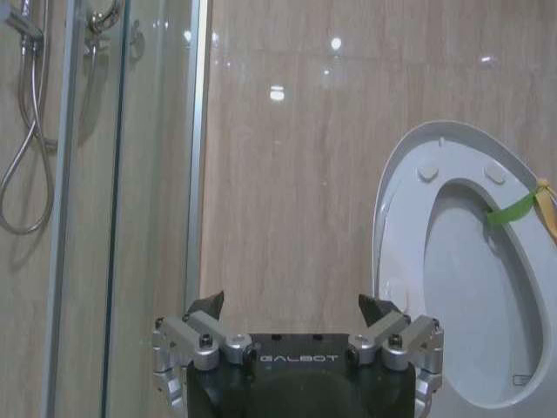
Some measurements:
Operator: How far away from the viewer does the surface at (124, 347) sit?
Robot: About 19.0 inches.
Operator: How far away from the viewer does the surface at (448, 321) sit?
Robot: About 21.4 inches.
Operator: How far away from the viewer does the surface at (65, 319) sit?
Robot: About 14.1 inches.
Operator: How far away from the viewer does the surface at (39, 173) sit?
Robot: About 31.8 inches.
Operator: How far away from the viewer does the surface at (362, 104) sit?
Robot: About 34.0 inches.
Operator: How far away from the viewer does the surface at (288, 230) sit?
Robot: About 33.1 inches.
